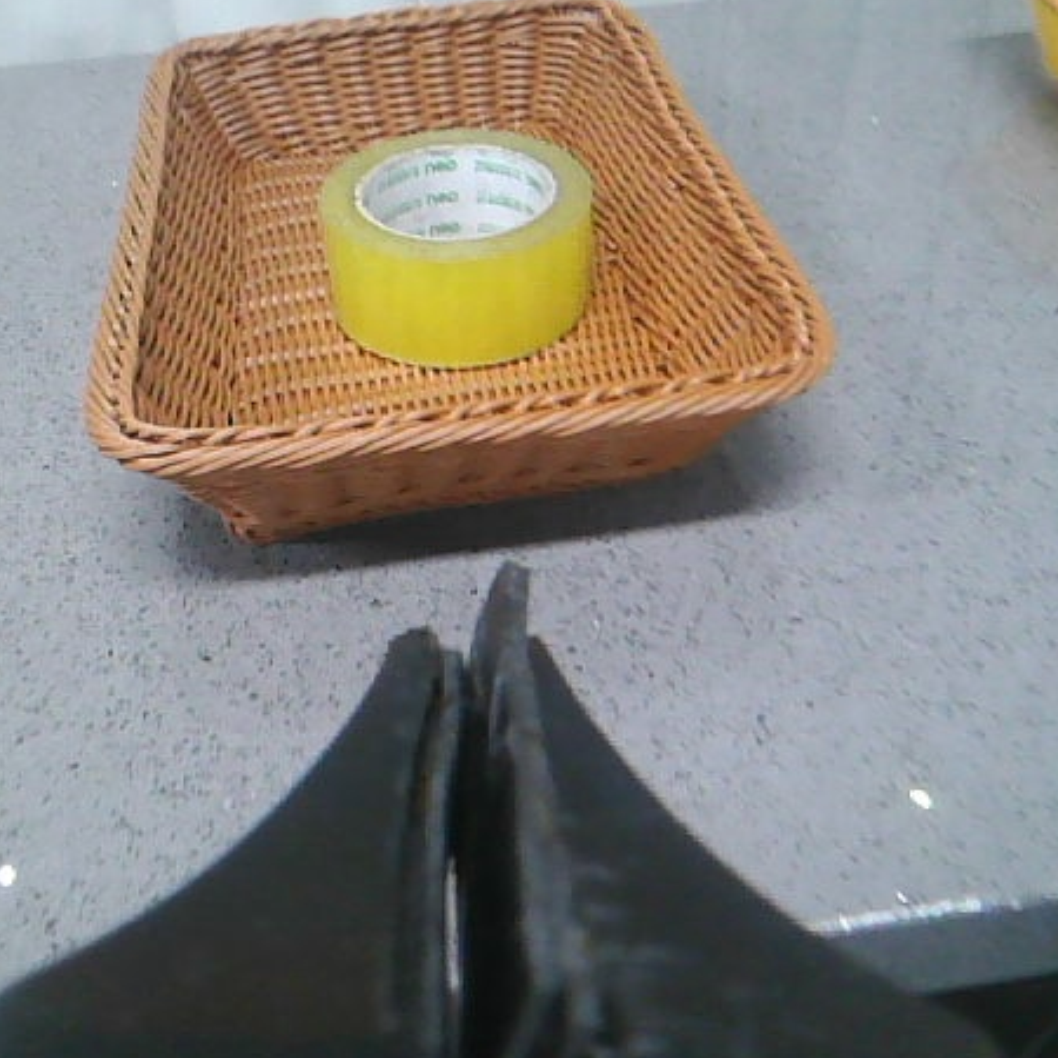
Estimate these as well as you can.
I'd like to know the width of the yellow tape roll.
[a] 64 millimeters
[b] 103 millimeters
b
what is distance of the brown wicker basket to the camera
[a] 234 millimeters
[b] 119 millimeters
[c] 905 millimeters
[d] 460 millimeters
d
